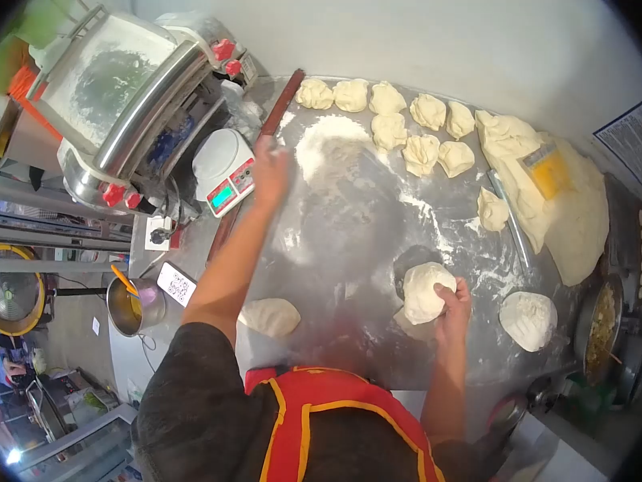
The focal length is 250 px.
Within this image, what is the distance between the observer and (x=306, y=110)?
1.869ft

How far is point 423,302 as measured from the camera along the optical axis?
1.269ft

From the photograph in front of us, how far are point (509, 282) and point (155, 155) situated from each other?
3.027 feet

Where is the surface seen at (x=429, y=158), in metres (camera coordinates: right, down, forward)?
(0.242, -0.185, 0.492)

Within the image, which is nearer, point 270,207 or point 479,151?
point 270,207

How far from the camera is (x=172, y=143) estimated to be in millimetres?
459

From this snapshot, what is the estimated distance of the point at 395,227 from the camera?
0.532m

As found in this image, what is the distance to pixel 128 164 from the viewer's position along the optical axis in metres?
0.306

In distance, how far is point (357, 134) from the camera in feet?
1.785

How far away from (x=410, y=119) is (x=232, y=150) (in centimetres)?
44.6

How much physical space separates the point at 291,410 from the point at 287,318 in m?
0.303

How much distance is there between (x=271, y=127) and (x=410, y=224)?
403 millimetres

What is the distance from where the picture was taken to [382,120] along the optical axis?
500 mm

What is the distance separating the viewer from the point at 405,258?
53.0cm

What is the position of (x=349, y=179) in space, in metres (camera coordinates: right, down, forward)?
(0.064, -0.139, 0.542)

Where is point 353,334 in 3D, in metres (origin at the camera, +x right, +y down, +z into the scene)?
(0.073, 0.209, 0.521)

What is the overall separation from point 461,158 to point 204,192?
24.00 inches

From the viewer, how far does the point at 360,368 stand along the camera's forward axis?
1.677 ft

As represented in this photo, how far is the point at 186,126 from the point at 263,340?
1.689ft
